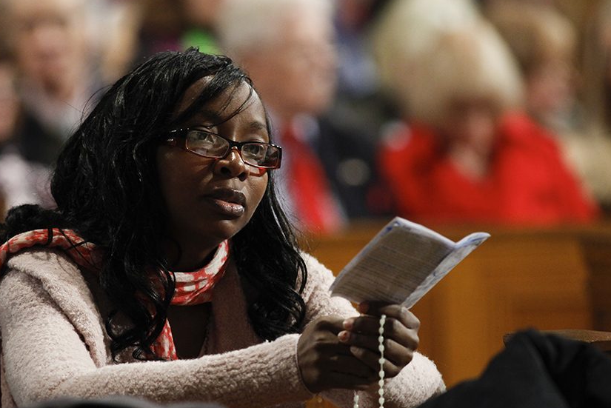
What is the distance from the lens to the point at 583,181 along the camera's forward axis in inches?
561

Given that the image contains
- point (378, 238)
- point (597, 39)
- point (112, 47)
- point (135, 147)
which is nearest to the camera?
point (378, 238)

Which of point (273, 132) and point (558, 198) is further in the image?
point (558, 198)

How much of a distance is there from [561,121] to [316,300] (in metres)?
10.3

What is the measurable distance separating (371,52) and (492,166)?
1.25 meters

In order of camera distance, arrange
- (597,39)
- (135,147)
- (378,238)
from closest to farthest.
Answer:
(378,238) → (135,147) → (597,39)

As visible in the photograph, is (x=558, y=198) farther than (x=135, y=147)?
Yes

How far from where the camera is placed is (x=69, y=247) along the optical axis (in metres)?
4.22

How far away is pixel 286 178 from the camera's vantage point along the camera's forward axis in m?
11.5

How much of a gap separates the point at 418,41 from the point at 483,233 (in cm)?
1051

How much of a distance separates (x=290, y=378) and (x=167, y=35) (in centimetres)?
896

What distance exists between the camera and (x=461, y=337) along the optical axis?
1069 centimetres

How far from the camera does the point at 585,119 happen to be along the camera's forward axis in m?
15.0

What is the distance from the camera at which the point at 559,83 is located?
48.9 feet

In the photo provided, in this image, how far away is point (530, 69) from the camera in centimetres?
1475

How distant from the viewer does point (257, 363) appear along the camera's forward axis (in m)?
3.74

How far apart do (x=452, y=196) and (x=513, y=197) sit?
42 cm

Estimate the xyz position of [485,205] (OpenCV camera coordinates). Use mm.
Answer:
(961, 8, 12999)

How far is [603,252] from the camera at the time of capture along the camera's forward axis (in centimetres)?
916

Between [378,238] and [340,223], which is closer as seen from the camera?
[378,238]

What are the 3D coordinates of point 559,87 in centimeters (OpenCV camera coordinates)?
(155, -71, 1487)

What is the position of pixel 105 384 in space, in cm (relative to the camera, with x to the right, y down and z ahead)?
(-30, 28, 371)

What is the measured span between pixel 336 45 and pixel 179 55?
30.5ft
